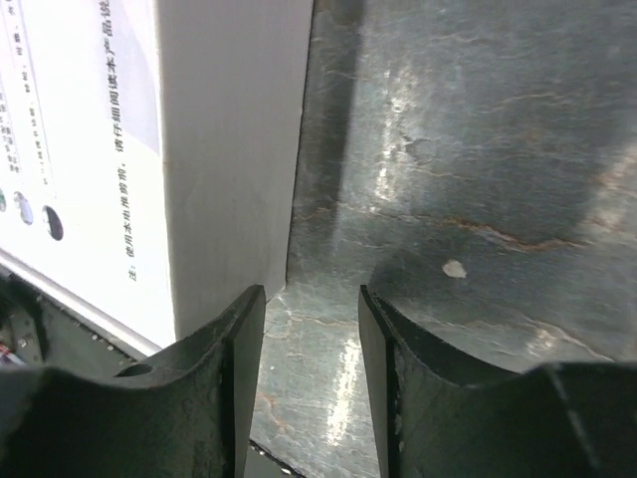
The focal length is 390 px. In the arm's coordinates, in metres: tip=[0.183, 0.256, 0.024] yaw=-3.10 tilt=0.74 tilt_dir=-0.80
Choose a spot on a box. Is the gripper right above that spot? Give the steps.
Box: at (151, 114)
Spot straight below the gripper: (329, 280)
Error right in the image: about -0.012 m
Error up in the image: about 0.067 m
Image right, in the arm's axes = (cos(yaw), sin(yaw)) = (cos(-3.10), sin(-3.10)) = (-0.999, -0.042)
Image up, in the arm's axes = (-sin(yaw), cos(yaw)) = (0.042, -0.999)
Move = error right * image right + error up * image up = -0.012 * (-0.999, -0.042) + 0.067 * (0.042, -0.999) = (0.015, -0.066) m
Target = tip + move = (0.183, 0.256) + (0.015, -0.066) = (0.198, 0.190) m
Length of the move = sqrt(0.015^2 + (-0.066)^2) = 0.068 m
Lined up (within 0.02 m)? 0.068 >= 0.02, so no
